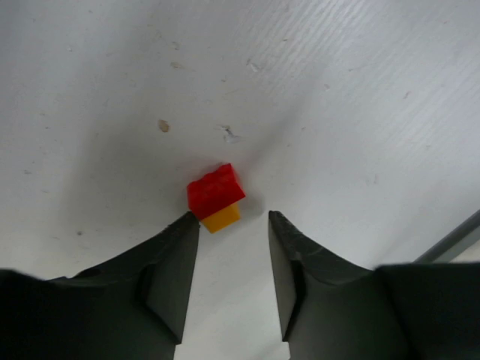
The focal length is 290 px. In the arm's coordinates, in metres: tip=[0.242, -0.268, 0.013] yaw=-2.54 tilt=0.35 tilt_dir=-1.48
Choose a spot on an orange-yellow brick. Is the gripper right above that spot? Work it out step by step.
Orange-yellow brick: at (222, 218)
Where the gripper would land: (229, 211)
Offset right in the image ~ -0.005 m
Offset up in the image ~ 0.008 m, ignoring height (the point only appears below the landing spot because of the viewpoint)
Image right, in the arm's axes = (cos(yaw), sin(yaw)) = (cos(-2.54), sin(-2.54)) = (-0.824, -0.566)
Image up, in the arm's axes = (-sin(yaw), cos(yaw)) = (0.566, -0.824)
Move = offset right * image right + offset up * image up = -0.005 * (-0.824, -0.566) + 0.008 * (0.566, -0.824) = (0.009, -0.004) m
Goal = tip + move = (0.242, -0.268) + (0.009, -0.004) = (0.251, -0.272) m
Distance to move = sqrt(0.009**2 + (-0.004)**2) = 0.010 m
Lined up (within 0.02 m)? 0.010 < 0.02, so yes
